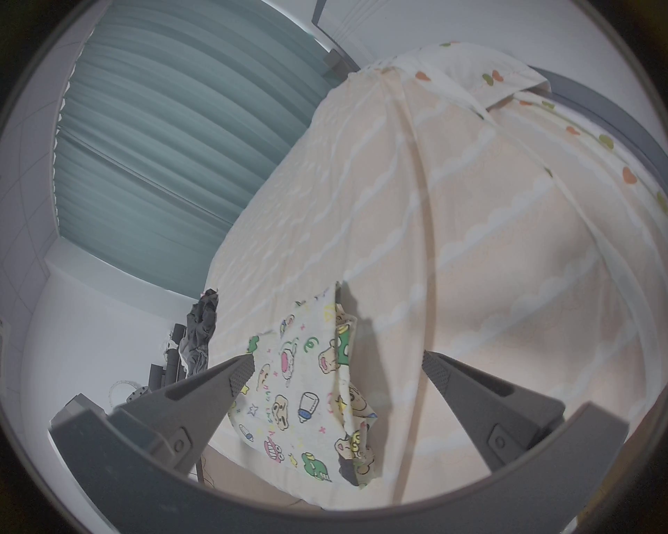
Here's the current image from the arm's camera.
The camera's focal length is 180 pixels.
Which of the spot at <378, 145> and the spot at <310, 151> is at the front, depth-wise? Answer: That's the spot at <378, 145>.
dist the spot at <358, 131> to the spot at <205, 163>? In centimeters, please. Answer: Close to 161.7 cm.
Tell me how far into the scene the spot at <296, 226> sits, measured from the camera. In centimeters, please. Answer: Estimated at 42.7 cm.
